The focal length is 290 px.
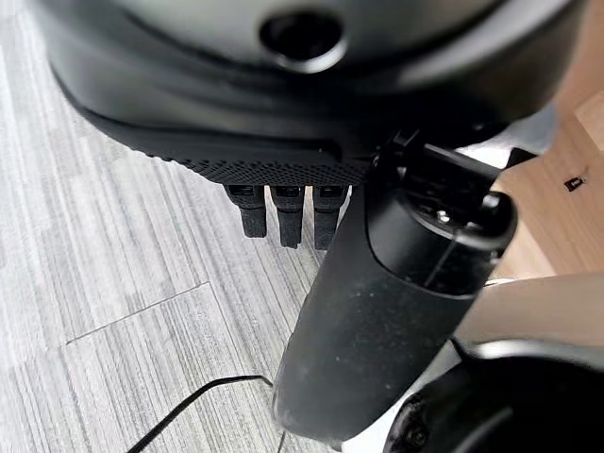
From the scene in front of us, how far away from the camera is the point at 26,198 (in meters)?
0.644

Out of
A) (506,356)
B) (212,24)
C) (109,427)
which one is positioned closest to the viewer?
(212,24)

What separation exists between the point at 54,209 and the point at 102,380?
390 millimetres

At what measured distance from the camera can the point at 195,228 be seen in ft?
2.037

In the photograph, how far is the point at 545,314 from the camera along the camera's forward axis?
3.86 inches

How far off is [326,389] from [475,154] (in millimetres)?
74

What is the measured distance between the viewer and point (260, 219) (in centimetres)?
15.1

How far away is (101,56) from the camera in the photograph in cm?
4.5

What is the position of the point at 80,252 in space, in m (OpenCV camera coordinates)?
(-0.505, 0.030, 0.616)

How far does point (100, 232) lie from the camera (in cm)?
62.4

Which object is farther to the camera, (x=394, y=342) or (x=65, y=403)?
(x=65, y=403)

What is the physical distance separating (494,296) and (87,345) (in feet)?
2.410

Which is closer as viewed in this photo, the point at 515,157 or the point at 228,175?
the point at 515,157

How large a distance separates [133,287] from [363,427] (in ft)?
2.124

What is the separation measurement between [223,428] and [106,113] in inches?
25.20

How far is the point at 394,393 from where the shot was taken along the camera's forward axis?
0.254 feet

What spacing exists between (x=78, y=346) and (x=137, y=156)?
0.422 meters

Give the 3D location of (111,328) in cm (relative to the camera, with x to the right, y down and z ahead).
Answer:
(-41.5, 18.4, 58.5)

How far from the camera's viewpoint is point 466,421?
0.086 m

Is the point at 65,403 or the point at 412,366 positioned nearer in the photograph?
the point at 412,366

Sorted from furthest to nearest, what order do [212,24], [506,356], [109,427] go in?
[109,427] → [506,356] → [212,24]

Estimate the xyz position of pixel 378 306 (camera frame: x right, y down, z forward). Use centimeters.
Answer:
(1.5, 1.5, 6.5)

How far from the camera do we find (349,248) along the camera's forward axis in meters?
0.066
